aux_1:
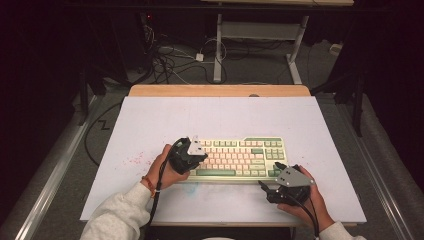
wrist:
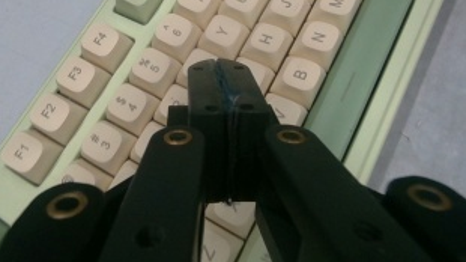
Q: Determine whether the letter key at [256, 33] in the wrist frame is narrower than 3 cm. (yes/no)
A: Yes
